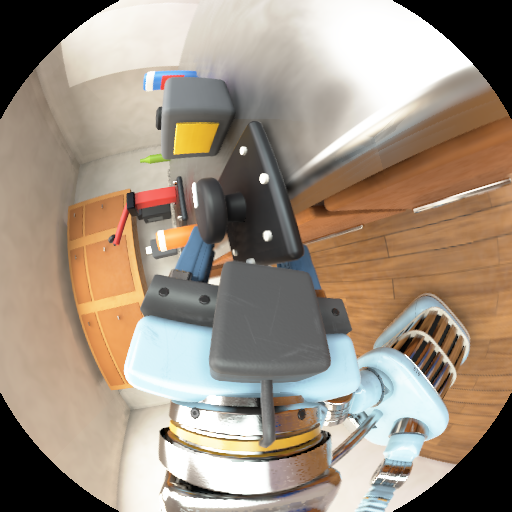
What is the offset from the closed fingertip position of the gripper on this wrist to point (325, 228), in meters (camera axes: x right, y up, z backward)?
(0.181, 0.045, -0.258)

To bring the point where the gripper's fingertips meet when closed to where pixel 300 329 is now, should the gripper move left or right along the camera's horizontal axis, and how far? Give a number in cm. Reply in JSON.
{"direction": "right", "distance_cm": 1.7}

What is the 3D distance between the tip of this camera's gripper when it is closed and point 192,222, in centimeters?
25.7

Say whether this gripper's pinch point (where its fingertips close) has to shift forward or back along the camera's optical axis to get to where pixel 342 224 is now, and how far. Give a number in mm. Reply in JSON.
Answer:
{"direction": "forward", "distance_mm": 259}

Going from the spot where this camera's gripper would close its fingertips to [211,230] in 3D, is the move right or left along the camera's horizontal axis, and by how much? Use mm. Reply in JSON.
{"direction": "left", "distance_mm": 17}

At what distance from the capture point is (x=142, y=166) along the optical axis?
234.3 centimetres

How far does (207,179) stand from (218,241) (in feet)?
0.116

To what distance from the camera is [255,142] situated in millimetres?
76

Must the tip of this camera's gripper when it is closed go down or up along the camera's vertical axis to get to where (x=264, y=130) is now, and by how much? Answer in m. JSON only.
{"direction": "up", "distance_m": 0.043}

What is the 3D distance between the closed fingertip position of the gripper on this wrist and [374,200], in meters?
0.163

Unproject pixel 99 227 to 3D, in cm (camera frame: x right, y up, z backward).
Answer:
(-200.7, 36.6, -158.5)

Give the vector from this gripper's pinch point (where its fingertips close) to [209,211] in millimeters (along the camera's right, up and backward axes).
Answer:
(-17, -3, 75)

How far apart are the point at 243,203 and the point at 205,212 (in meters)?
0.026

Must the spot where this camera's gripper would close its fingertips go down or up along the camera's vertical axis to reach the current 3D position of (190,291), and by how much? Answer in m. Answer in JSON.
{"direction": "down", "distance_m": 0.039}

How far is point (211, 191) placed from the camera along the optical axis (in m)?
0.081

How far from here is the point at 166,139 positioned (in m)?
0.101

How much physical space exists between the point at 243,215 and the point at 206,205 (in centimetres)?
2.7

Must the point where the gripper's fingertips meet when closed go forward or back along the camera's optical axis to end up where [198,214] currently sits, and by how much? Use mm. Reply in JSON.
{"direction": "back", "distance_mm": 56}

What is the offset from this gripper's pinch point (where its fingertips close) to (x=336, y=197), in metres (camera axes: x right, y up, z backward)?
(0.098, 0.043, -0.023)

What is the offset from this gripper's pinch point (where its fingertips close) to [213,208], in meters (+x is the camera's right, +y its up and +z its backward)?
(-0.015, -0.001, 0.075)
